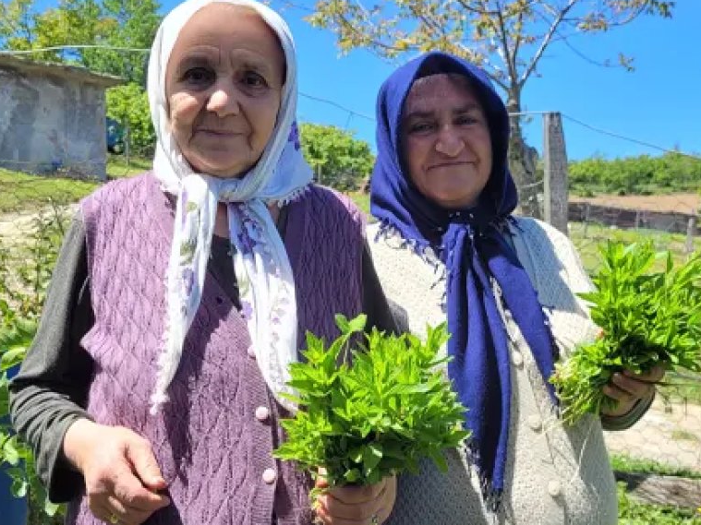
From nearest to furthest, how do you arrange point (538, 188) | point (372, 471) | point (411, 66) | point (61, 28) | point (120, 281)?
point (372, 471) → point (120, 281) → point (411, 66) → point (538, 188) → point (61, 28)

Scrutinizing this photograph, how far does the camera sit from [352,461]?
112cm

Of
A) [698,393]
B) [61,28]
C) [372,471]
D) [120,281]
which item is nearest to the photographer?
[372,471]

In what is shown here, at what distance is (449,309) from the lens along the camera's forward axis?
1.82m

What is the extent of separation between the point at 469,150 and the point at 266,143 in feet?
2.41

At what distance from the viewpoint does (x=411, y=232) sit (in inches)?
76.6

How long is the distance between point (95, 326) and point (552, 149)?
11.0ft

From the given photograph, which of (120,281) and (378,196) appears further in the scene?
(378,196)

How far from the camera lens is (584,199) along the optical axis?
177 feet

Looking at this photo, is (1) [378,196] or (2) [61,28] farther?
(2) [61,28]

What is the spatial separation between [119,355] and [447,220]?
1.01 metres

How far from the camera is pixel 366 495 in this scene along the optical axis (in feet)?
3.79

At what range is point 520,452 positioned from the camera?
5.76ft

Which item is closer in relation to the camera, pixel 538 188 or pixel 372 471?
pixel 372 471

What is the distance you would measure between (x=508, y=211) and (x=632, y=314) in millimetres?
614

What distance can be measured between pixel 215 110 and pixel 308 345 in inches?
16.8

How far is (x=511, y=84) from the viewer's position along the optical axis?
33.7ft

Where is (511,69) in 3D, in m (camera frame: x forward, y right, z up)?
(10.29, 2.17, 2.60)

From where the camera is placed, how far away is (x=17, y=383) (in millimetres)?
1351

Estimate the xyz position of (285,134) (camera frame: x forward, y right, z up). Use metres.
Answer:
(1.42, -0.12, 0.24)

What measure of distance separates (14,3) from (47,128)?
80.6 ft

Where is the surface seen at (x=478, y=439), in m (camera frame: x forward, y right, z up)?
(1.71, 0.29, -0.40)

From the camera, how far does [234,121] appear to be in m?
1.31
